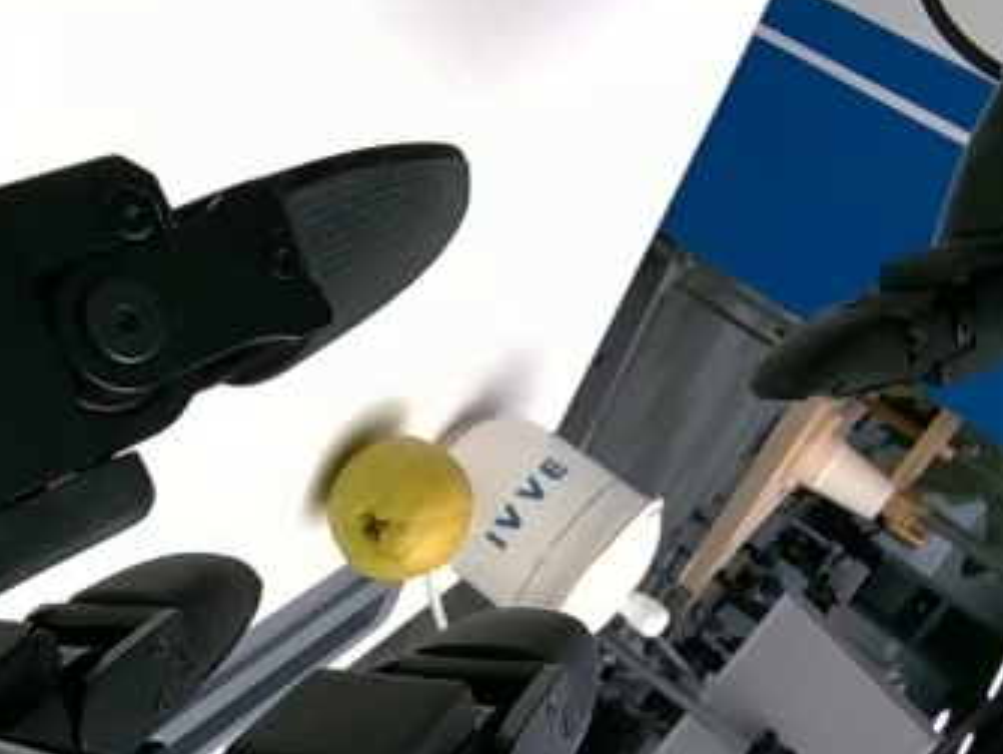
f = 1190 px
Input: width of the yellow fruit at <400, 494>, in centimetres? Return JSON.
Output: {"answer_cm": 5.7}
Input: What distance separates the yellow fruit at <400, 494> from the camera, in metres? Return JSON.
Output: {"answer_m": 0.458}
